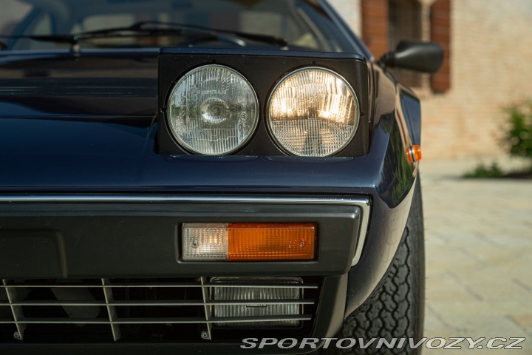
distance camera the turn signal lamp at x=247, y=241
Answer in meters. Roughly 1.53 meters from the viewpoint.
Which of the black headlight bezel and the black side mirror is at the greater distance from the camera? The black side mirror is farther.
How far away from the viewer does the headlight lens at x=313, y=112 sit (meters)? That's 1.58 meters.
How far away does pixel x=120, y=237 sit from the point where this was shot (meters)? About 1.51 meters.
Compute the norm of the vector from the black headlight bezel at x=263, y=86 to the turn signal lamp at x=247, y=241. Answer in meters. It's about 0.24 meters.
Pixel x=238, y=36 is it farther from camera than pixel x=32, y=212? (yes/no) yes
